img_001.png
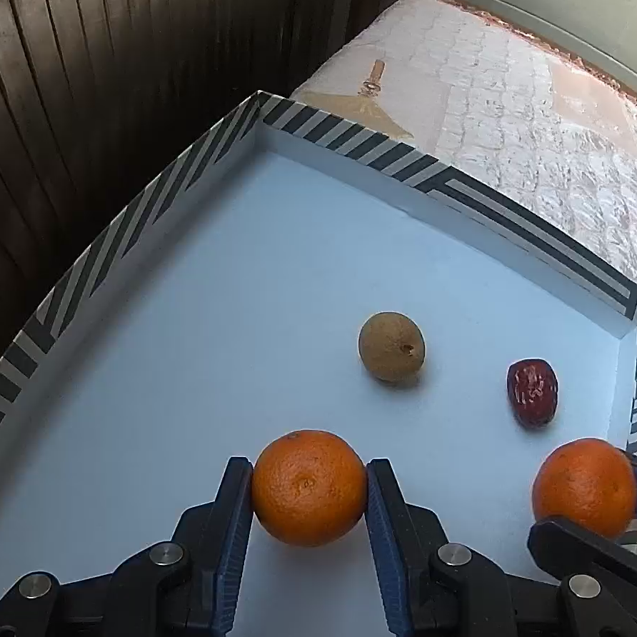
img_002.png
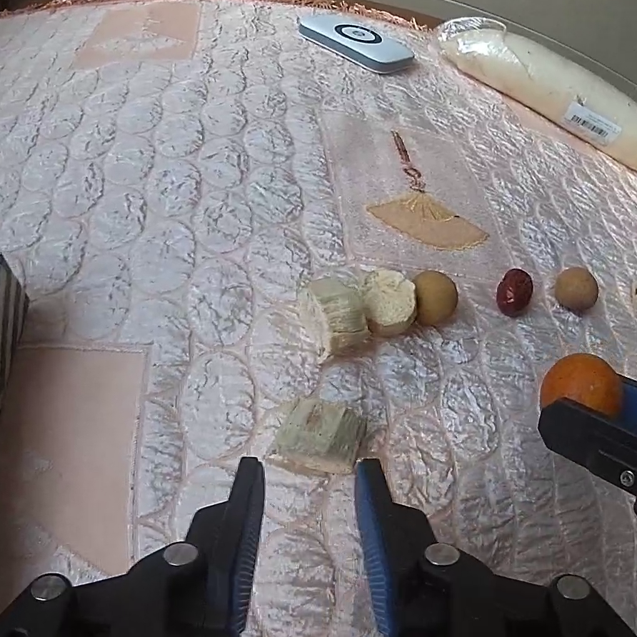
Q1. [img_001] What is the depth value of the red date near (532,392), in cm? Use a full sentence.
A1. Looking through the camera, the red date near (532,392) is about 15.5 cm away.

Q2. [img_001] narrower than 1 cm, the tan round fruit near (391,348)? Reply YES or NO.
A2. NO.

